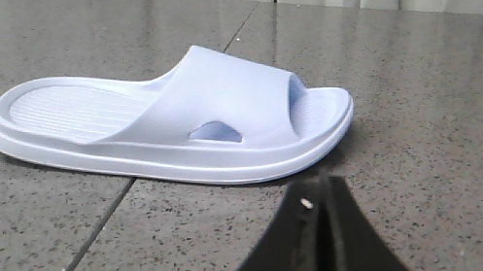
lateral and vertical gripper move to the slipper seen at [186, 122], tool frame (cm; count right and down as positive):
-7.6, 4.9
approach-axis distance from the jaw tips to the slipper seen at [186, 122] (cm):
15.8
